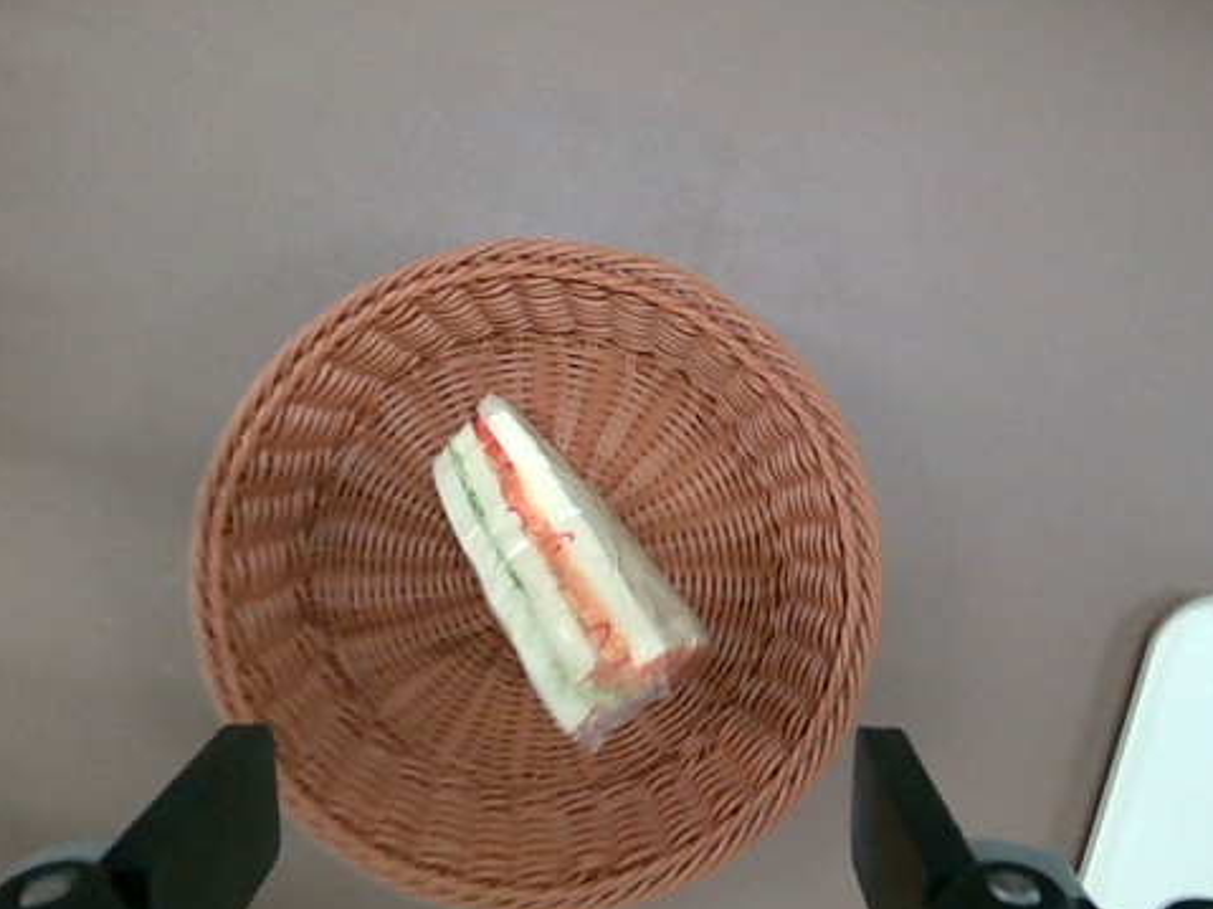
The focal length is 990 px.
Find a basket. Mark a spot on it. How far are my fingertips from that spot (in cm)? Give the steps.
Where the fingertips would meet: at (572, 743), depth ≈ 16.3 cm
Basket: at (348, 631), depth ≈ 45.9 cm
Ahead = object depth − fingertip depth = 45.9 − 16.3 = 29.6 cm
Right of the fingertips ≈ -12.7 cm
Down from the fingertips ≈ 4.3 cm
Distance = √(ahead² + right² + down²) = √(29.6² + (-12.7)² + 4.3²) = 32.5 cm
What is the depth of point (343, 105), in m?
0.452
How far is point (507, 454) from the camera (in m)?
0.408
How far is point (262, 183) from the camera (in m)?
0.453
